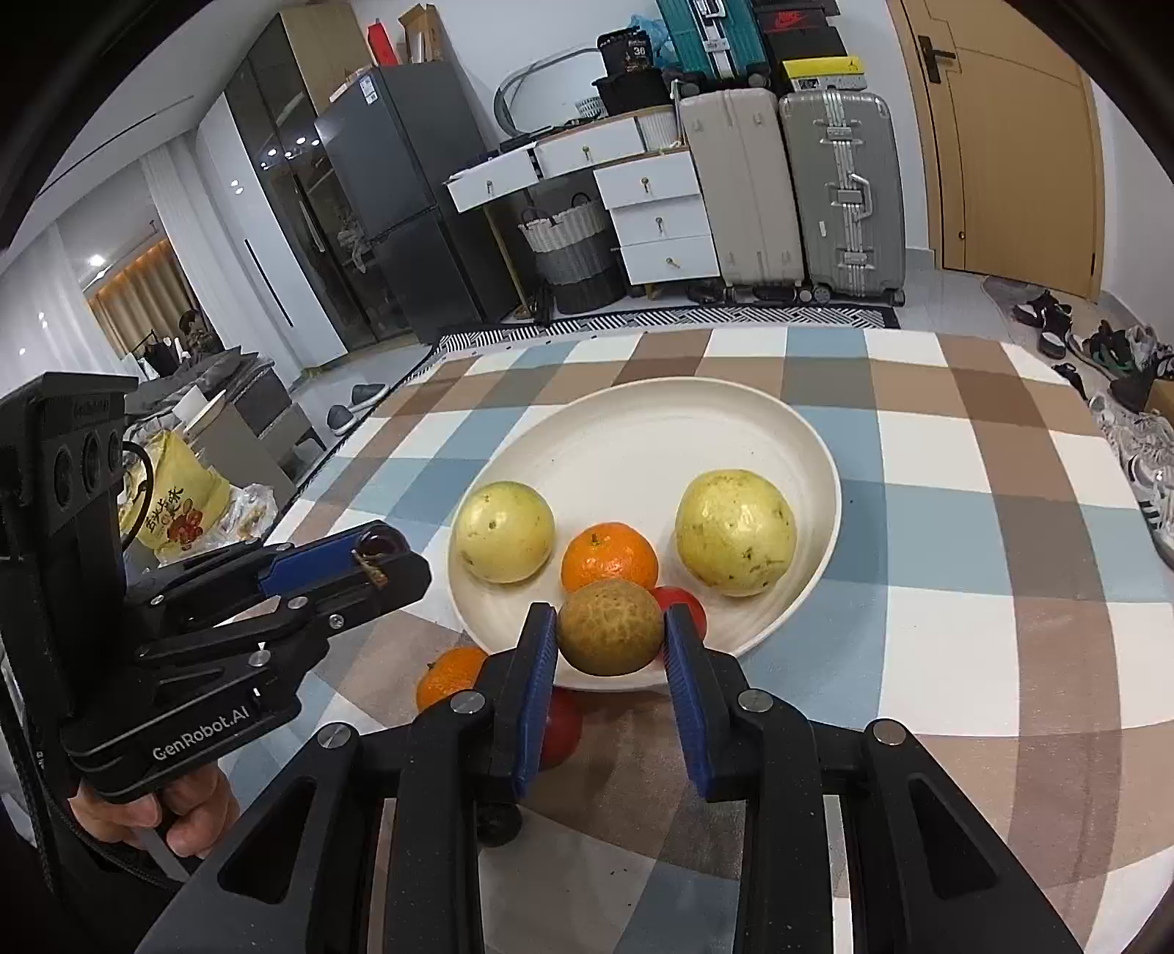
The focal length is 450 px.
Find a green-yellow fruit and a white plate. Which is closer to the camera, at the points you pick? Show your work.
Green-yellow fruit: pixel (735, 525), depth ≈ 17.6 cm
White plate: pixel (621, 455), depth ≈ 29.9 cm
Comparison: 17.6 < 29.9
Closer: green-yellow fruit
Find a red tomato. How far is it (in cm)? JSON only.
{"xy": [564, 723], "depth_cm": 16.8}
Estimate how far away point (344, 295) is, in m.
2.431
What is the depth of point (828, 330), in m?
0.354
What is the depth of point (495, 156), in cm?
150.0
